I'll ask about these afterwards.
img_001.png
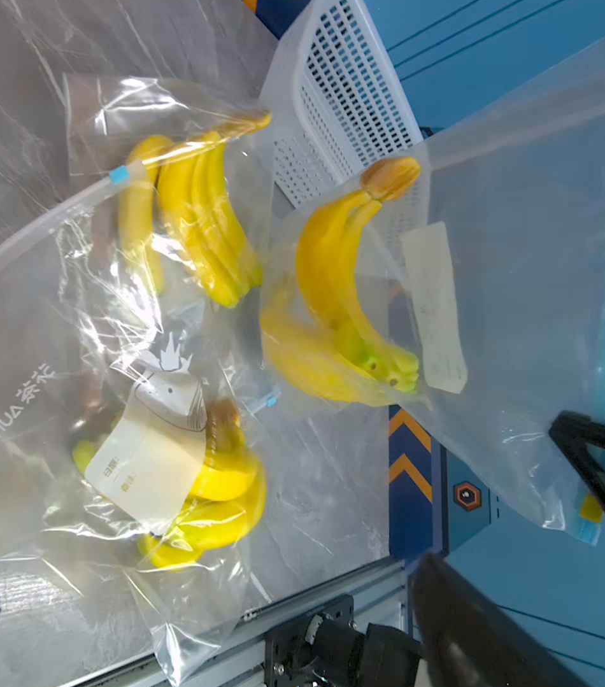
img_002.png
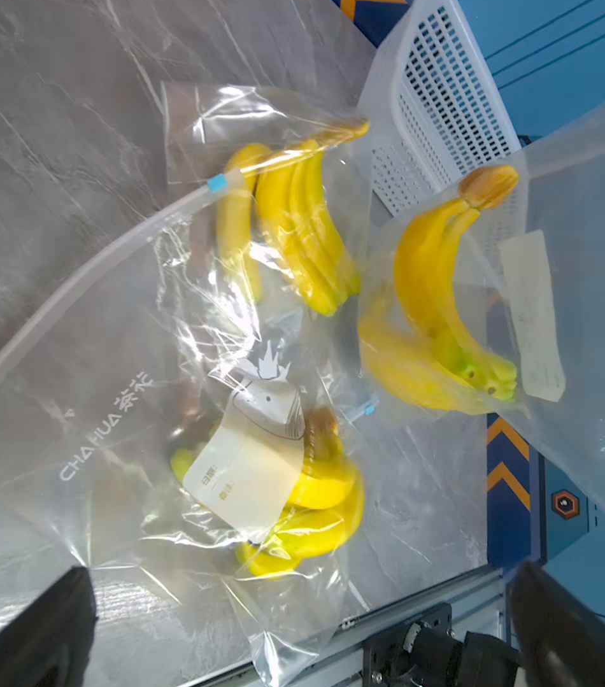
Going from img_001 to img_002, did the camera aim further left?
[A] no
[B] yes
[B]
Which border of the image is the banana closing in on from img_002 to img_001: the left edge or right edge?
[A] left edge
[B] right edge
[A]
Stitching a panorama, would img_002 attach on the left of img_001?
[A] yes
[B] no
[A]
